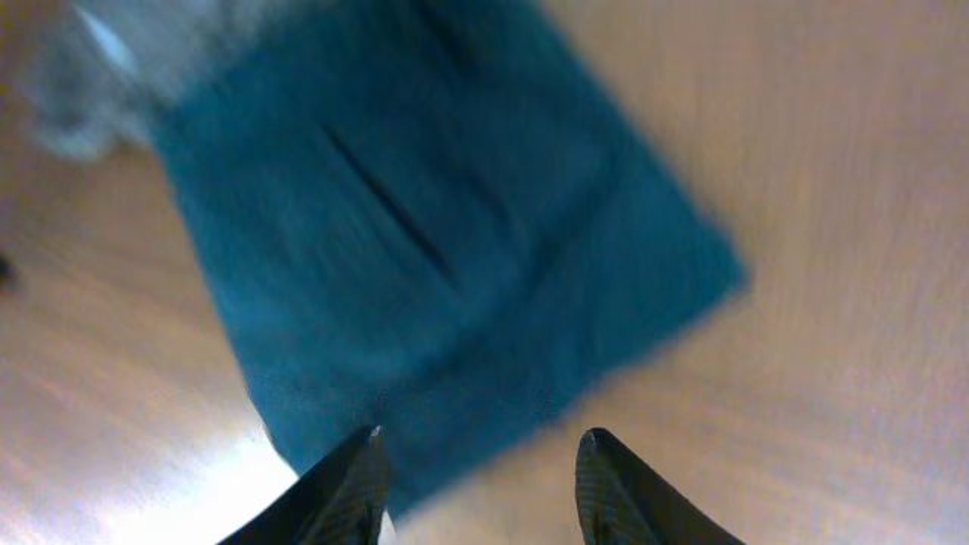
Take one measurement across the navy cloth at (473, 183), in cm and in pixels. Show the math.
Physical size ≈ 28.7 cm
Edge pixels: (234, 352), (603, 92)
Size in pixels = √((603 − 234)² + (352 − 92)²) = 451 px
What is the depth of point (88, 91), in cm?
44.2
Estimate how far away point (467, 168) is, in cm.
28.2
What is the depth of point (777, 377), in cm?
21.7
